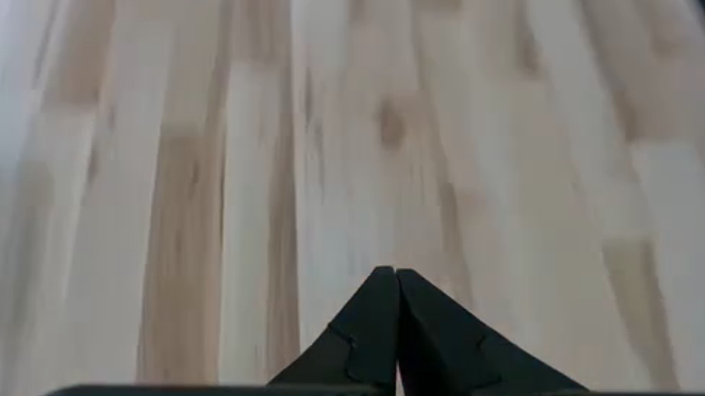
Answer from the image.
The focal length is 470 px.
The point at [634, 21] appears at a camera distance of 367 millimeters.
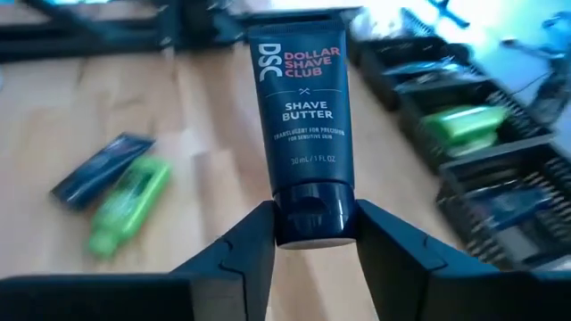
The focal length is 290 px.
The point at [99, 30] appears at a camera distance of 406 millimeters.
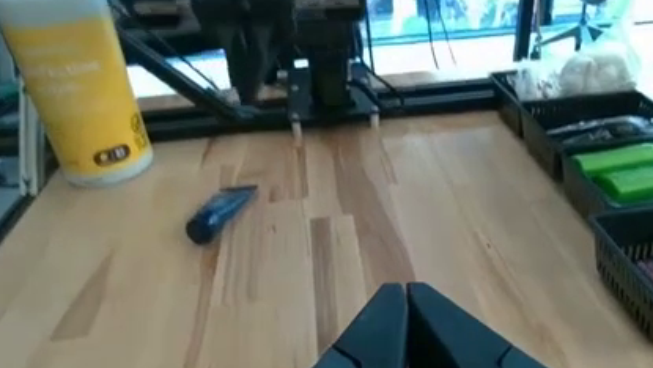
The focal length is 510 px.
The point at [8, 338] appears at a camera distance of 418 millimeters.
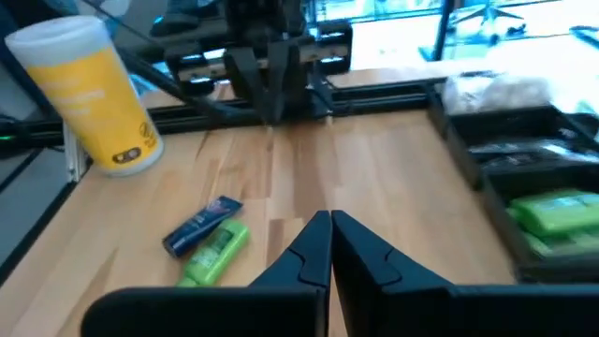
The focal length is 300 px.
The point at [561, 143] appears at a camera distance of 353 millimeters.
